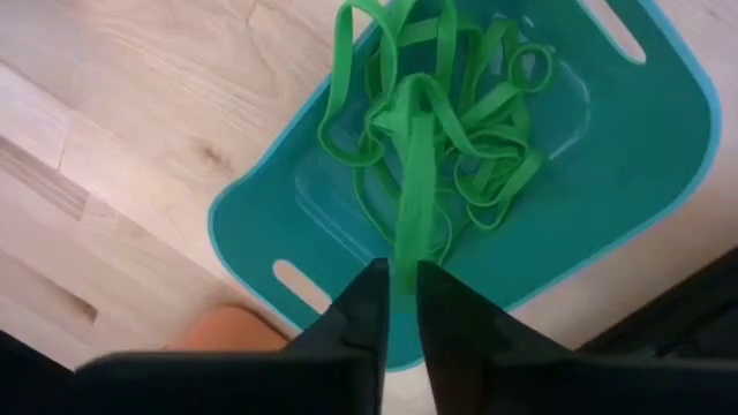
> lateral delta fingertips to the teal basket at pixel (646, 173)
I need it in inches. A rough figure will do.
right by 3
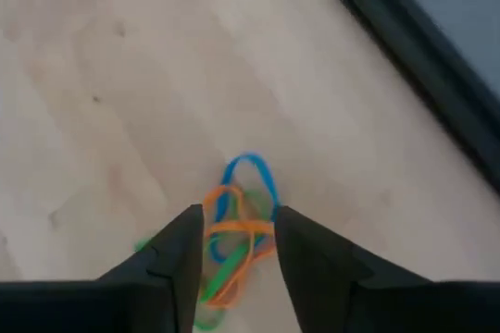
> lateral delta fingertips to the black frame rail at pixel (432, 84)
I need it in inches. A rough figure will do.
right by 4
